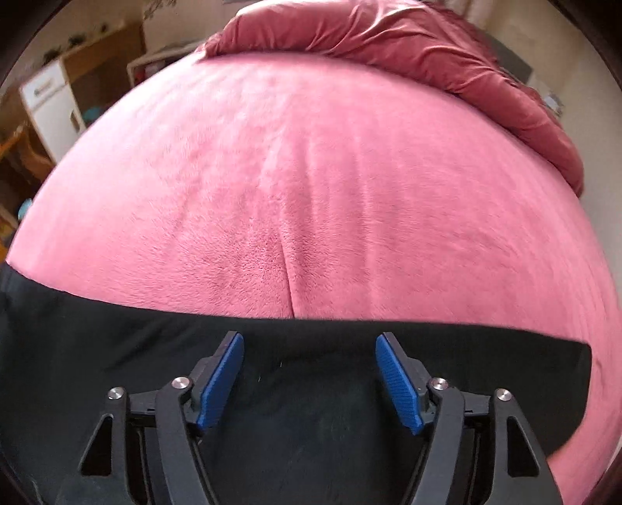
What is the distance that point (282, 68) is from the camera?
35.1 cm

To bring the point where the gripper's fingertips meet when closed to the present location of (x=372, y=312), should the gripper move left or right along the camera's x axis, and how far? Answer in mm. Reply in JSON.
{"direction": "right", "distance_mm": 41}

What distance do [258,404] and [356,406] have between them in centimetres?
5.7

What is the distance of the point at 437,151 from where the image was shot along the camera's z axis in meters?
0.261

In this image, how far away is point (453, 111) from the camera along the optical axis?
1.228 feet

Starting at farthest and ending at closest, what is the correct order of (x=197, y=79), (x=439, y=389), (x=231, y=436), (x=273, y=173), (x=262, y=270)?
1. (x=197, y=79)
2. (x=273, y=173)
3. (x=262, y=270)
4. (x=231, y=436)
5. (x=439, y=389)

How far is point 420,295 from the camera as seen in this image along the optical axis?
0.529 feet

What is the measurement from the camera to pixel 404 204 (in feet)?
0.660

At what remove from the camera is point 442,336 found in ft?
0.479

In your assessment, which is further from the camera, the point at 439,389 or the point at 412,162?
the point at 412,162

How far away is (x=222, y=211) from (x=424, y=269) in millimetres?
165

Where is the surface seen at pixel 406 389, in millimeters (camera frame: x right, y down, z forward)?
(37, 45, 77)

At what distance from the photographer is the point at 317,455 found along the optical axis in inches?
4.19

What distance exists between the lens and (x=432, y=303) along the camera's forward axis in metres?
0.159

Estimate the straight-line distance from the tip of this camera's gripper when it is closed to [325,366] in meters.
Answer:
0.022

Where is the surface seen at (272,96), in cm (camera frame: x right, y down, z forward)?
(-5.3, -25.6, 28.0)

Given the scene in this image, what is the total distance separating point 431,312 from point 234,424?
150 millimetres

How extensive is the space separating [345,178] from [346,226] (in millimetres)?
57

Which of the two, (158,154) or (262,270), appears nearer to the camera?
(262,270)

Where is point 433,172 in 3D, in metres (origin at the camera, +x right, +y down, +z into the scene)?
(0.145, -0.114, 0.234)

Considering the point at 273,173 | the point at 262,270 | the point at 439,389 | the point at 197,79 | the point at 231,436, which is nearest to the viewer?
the point at 439,389

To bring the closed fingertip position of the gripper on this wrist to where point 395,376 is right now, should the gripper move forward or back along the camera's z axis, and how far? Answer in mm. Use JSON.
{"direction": "back", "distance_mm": 38}

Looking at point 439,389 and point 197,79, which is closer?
point 439,389

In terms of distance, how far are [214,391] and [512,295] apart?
0.845 feet

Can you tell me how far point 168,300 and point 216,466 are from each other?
0.367 feet

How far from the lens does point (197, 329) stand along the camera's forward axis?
0.134 metres

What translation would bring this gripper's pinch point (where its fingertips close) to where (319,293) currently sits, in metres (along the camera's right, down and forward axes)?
(0.006, -0.022, 0.025)
